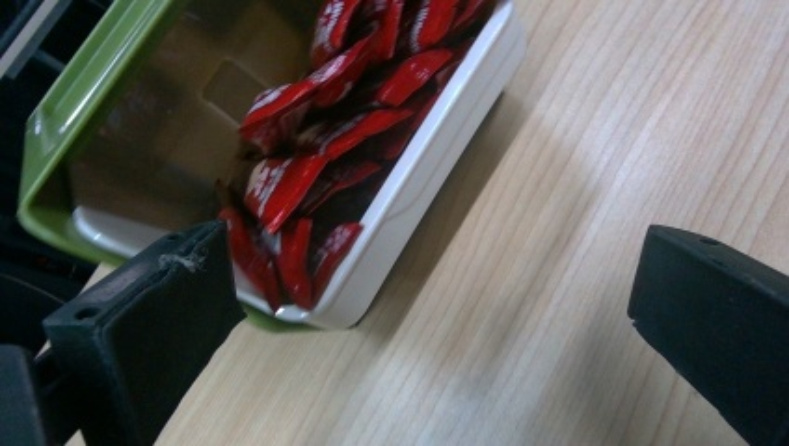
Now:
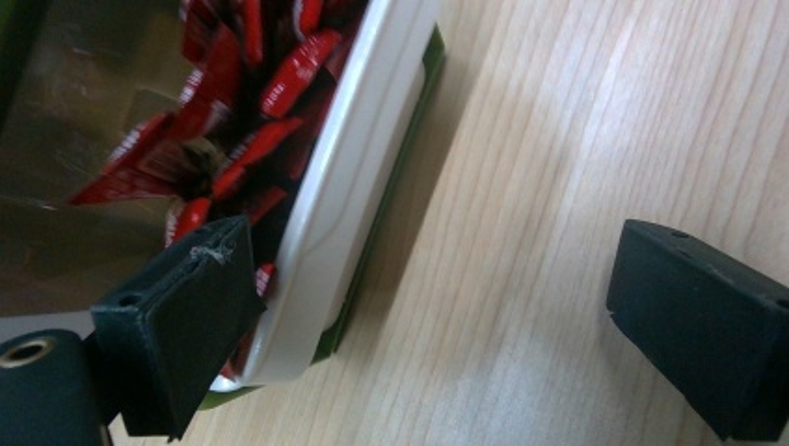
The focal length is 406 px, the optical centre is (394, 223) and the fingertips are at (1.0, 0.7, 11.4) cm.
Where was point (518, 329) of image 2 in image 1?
[535, 324]
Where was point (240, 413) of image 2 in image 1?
[257, 355]
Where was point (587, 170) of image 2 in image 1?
[614, 205]
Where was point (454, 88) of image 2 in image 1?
[508, 119]
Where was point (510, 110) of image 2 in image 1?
[555, 148]
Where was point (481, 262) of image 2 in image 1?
[509, 266]
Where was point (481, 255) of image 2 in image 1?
[510, 260]
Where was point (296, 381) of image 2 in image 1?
[312, 348]
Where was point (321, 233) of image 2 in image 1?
[402, 205]
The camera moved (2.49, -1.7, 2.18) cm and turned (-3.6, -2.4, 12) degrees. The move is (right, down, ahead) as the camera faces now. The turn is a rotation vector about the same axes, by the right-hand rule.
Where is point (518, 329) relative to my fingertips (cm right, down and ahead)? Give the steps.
In image 1: (535, 324)
Lens distortion: small
With the camera's turn undone = (535, 324) rotated by (3.6, 2.4, -12) degrees = (568, 266)
Disparity in y = 266 - 329 = -63 px
Pixels from centre = 266 - 223 = 43 px
Depth = (focal length * move down - pixels from centre * move ahead) / disparity = (406 * (-1.7) - 43 * 2.18) / (-63) = (-690.2 - 93.74) / (-63) = -783.94 / (-63) = 12.4 cm
Right of the camera = (x - centre x) * depth / focal length = (518 - 394) * 12.4 / 406 = 3.8 cm
Down from the camera = (y - centre y) * depth / focal length = (329 - 223) * 12.4 / 406 = 3.2 cm
From the fingertips = (right, down, depth) - fingertips = (3.8, 3.2, 12.4) - (1.0, 0.7, 11.4) = (2.8, 2.5, 1.0) cm
Between the fingers? no
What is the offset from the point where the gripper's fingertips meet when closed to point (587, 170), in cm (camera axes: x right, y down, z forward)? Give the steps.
In image 1: (614, 205)
Lens distortion: small
With the camera's turn undone = (614, 205) rotated by (3.6, 2.4, -12) degrees = (627, 130)
Disparity in x = 627 - 587 = 40 px
Pixels from centre = 627 - 394 = 233 px
Depth = (focal length * move right - pixels from centre * move ahead) / disparity = (406 * 2.49 - 233 * 2.18) / 40 = (1010.94 - 507.94) / 40 = 503 / 40 = 12.6 cm
Right of the camera = (x - centre x) * depth / focal length = (587 - 394) * 12.6 / 406 = 6.0 cm
Down from the camera = (y - centre y) * depth / focal length = (170 - 223) * 12.6 / 406 = -1.6 cm
From the fingertips = (right, down, depth) - fingertips = (6.0, -1.6, 12.6) - (1.0, 0.7, 11.4) = (5.0, -2.3, 1.2) cm
Between the fingers? no
